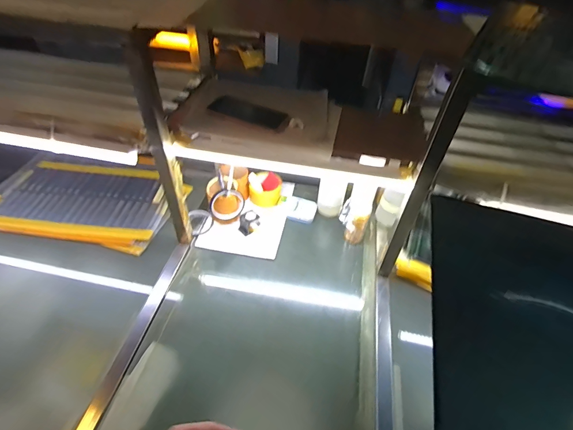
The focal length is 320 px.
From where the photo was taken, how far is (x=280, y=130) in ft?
2.244

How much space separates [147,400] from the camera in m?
0.603

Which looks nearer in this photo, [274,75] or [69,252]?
[69,252]

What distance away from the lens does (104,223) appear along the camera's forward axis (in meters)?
0.913

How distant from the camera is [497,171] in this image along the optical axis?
58.2 cm

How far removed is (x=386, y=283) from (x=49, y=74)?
1.164 meters

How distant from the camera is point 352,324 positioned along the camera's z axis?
0.722 metres

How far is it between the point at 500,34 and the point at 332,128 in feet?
5.090

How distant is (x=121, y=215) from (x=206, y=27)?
1.815ft

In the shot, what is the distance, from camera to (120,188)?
101.8 cm

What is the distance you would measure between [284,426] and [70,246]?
4.404 ft

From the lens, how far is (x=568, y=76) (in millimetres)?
1564

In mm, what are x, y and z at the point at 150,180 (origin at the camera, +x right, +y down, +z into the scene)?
(-428, -108, 1022)

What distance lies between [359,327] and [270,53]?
4.624ft

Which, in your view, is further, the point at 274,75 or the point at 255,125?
the point at 274,75

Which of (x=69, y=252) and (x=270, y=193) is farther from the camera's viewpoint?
(x=69, y=252)

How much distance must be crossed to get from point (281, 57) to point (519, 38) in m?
1.200

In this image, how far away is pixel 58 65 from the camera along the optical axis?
0.999 meters

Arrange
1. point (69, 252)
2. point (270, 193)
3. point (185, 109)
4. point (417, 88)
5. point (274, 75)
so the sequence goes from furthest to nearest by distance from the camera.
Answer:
1. point (274, 75)
2. point (69, 252)
3. point (270, 193)
4. point (417, 88)
5. point (185, 109)

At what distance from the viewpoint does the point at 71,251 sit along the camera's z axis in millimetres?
1489

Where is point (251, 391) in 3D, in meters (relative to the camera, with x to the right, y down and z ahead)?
(-0.070, 0.346, 0.636)

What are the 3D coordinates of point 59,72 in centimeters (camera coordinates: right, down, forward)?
(-69.9, -43.9, 99.7)

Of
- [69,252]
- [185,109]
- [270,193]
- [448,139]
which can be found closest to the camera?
[448,139]
